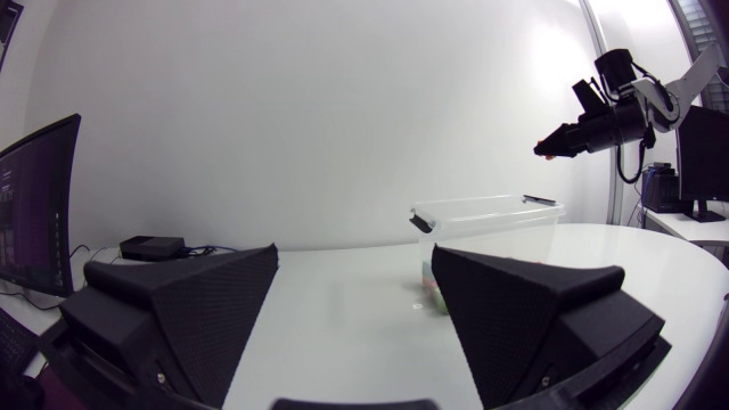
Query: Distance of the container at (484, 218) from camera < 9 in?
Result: no
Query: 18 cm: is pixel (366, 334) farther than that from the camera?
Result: yes
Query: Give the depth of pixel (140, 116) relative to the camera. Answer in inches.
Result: 28.0 in
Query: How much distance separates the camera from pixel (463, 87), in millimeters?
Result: 789 mm
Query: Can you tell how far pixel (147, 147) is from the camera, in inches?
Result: 28.6 in
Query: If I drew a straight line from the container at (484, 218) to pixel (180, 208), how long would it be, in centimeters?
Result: 90.3 cm
